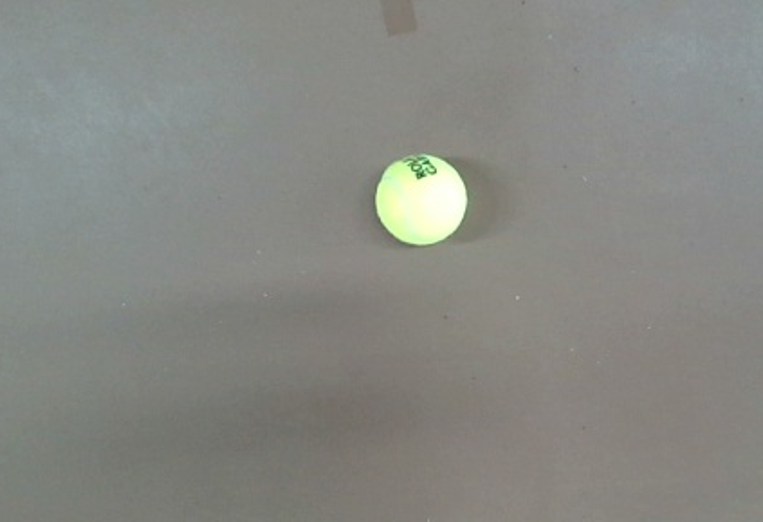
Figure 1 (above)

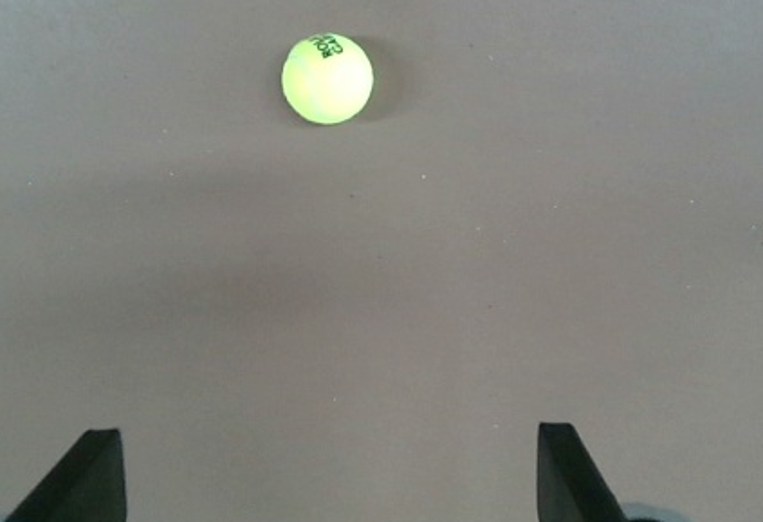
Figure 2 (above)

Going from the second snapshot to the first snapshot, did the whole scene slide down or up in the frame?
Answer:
down
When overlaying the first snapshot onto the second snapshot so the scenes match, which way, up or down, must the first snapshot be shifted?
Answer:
up
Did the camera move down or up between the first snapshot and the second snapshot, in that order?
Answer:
down
